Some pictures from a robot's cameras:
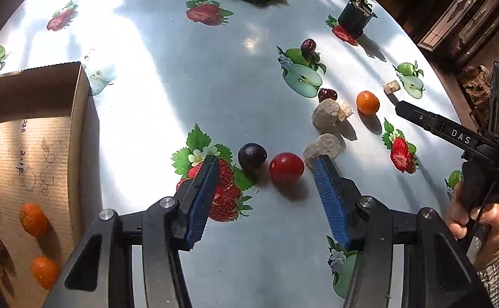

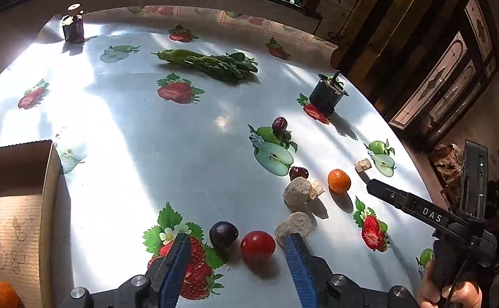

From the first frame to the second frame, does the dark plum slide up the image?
No
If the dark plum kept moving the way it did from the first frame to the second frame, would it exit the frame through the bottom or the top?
The bottom
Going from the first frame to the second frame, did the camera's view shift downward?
No
